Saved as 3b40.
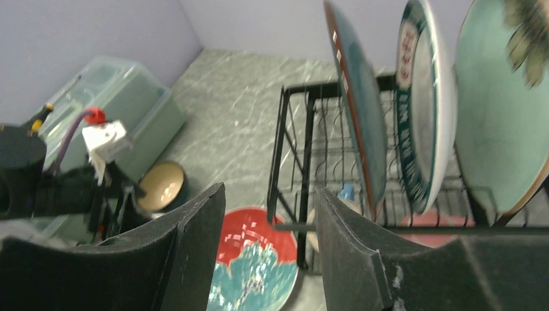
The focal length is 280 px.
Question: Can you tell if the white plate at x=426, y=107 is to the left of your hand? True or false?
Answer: false

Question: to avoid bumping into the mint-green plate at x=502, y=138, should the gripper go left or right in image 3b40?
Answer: left

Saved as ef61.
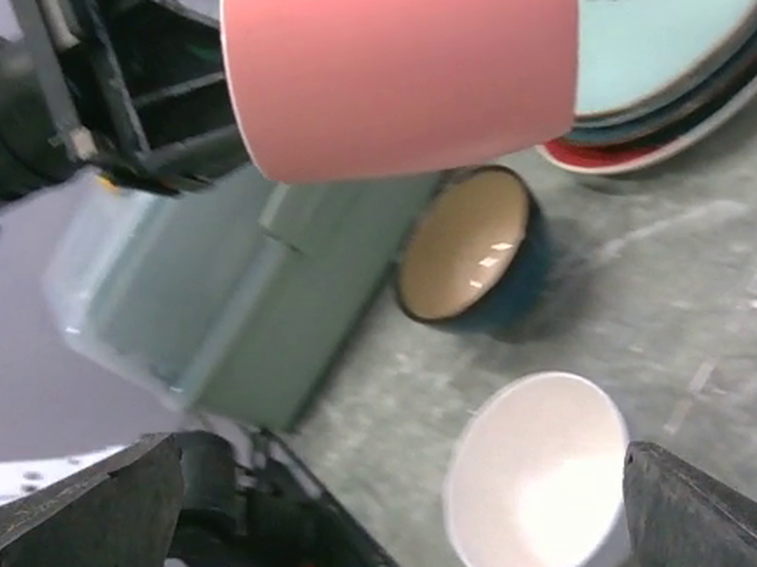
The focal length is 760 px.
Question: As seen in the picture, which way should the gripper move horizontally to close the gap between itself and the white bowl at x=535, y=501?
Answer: right

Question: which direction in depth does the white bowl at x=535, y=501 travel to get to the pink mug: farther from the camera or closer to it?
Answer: closer

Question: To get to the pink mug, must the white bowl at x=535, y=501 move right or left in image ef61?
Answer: left

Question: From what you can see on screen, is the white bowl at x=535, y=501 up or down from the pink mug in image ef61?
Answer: down

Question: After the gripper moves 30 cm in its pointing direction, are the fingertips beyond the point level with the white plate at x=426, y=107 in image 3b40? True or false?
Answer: true

